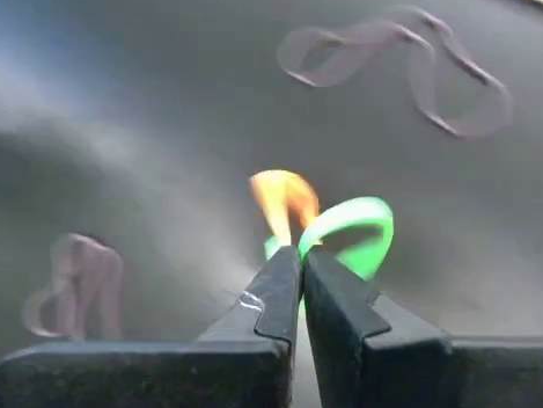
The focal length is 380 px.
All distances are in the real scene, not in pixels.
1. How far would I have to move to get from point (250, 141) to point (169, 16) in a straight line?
Approx. 10.5cm
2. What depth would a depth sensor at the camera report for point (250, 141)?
Approx. 23.4cm
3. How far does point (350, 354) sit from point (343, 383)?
Approx. 0.9cm
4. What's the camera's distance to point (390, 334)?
Approx. 5.9cm
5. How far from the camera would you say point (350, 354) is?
Approx. 6.4cm
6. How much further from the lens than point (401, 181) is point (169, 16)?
Approx. 3.7cm
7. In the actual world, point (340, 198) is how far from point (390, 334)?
Approx. 16.4cm
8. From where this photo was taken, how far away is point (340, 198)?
Approx. 22.1cm
